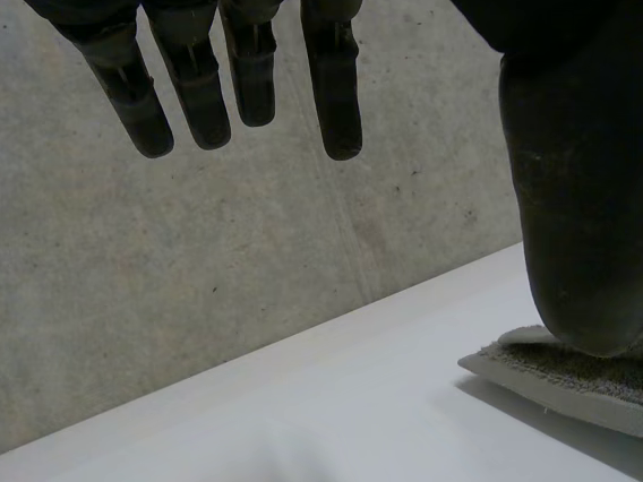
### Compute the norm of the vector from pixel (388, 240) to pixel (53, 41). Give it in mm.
~512 mm

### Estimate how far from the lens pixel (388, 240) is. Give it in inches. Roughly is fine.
~27 in

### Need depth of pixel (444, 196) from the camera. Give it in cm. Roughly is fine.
~71 cm

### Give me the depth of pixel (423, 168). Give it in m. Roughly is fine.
~0.70 m

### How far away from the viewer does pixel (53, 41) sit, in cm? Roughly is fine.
~56 cm

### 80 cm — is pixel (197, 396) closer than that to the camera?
yes

